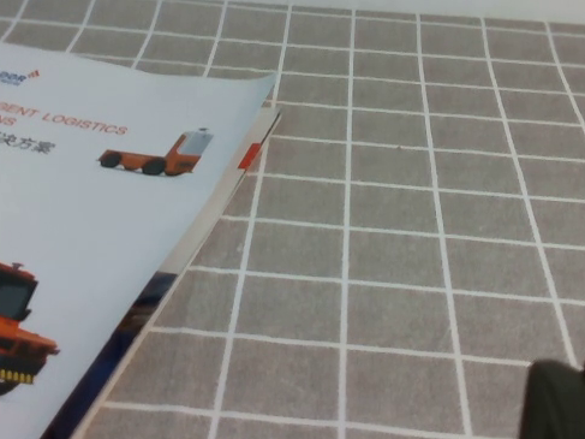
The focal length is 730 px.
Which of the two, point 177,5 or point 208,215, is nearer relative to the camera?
point 208,215

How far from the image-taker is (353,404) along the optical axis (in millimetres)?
286

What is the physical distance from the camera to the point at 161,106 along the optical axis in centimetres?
43.5

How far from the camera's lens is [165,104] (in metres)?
0.436

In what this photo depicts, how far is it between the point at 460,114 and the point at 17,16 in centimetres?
32.4

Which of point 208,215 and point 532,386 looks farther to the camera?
point 208,215

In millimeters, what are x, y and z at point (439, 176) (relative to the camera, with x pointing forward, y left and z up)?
(407, -82, 24)

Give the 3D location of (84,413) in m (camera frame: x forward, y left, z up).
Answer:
(0.268, 0.076, -0.071)

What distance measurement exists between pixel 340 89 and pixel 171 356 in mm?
240

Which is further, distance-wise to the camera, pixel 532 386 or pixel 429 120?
pixel 429 120

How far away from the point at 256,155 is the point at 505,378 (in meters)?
0.185

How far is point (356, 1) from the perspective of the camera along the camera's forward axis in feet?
1.842

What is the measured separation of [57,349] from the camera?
0.288 metres

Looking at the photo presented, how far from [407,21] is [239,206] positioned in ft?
0.841

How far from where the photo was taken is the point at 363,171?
40.7 centimetres

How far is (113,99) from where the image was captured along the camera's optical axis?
0.438m

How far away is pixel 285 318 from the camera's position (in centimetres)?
31.9

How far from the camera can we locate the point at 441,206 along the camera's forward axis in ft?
1.268

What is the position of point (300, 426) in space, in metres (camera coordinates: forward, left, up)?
(0.277, -0.003, -0.078)

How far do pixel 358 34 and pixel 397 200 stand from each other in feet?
0.635

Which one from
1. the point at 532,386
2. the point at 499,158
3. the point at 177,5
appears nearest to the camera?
the point at 532,386

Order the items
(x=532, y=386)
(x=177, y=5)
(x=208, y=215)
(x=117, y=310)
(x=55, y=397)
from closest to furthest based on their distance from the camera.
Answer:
(x=532, y=386), (x=55, y=397), (x=117, y=310), (x=208, y=215), (x=177, y=5)

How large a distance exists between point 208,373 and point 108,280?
0.207 ft
